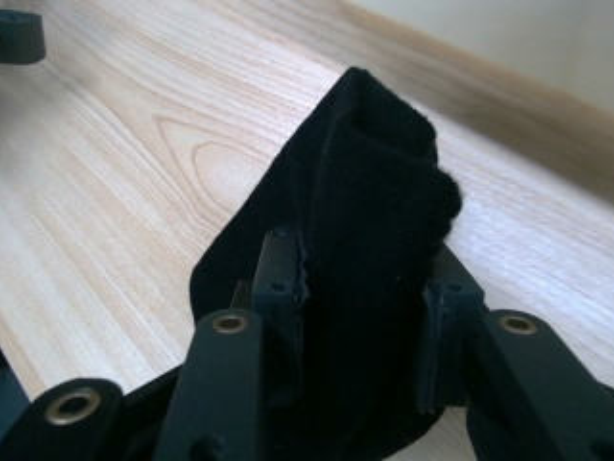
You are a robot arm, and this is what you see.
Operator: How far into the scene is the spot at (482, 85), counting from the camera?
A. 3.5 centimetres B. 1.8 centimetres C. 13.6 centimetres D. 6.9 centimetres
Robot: C
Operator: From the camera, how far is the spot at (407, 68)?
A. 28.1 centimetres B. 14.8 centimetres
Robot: B
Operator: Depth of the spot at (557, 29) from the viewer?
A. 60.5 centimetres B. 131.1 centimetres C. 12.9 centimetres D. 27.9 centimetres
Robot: C
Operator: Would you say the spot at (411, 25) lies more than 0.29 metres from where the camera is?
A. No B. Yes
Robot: A
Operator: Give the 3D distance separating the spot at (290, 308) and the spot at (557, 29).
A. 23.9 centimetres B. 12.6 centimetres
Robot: B
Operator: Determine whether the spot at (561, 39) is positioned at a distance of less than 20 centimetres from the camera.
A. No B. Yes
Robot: B
